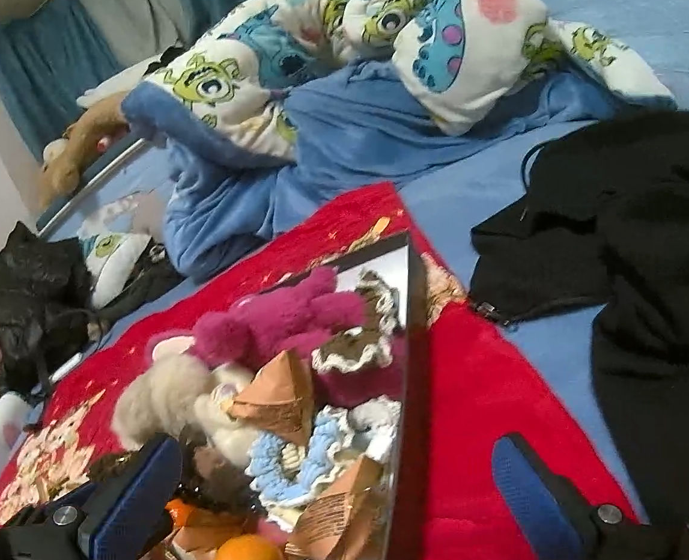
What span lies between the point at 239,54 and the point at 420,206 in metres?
0.59

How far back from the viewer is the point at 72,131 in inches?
44.22

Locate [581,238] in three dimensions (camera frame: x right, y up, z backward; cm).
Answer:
(20.0, 4.1, -26.6)

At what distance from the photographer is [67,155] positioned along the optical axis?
1.10 metres

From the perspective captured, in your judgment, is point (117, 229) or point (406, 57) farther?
point (117, 229)

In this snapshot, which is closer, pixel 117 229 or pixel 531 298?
pixel 531 298

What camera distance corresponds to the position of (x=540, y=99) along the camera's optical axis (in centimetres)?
59.9

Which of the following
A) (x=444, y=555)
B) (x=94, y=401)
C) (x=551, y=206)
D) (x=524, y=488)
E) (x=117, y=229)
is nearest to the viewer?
(x=524, y=488)

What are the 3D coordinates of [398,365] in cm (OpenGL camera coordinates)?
(3.0, -4.6, -19.8)

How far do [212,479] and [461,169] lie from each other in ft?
1.92

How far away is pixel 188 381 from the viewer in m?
0.22

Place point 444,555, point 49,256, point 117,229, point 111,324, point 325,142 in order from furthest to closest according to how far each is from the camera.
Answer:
1. point 117,229
2. point 49,256
3. point 111,324
4. point 325,142
5. point 444,555

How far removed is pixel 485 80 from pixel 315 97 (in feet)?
1.25

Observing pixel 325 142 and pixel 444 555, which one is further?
pixel 325 142

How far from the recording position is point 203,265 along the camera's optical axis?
2.610ft

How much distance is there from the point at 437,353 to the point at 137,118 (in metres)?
0.87

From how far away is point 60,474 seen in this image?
0.36 metres

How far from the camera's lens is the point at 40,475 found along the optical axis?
0.38 meters

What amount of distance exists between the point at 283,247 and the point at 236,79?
432 mm

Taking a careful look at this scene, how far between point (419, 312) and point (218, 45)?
836mm

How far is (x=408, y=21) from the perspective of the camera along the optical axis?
2.239ft

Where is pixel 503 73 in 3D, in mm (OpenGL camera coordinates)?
(289, 390, -560)

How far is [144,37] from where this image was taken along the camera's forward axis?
140.8cm
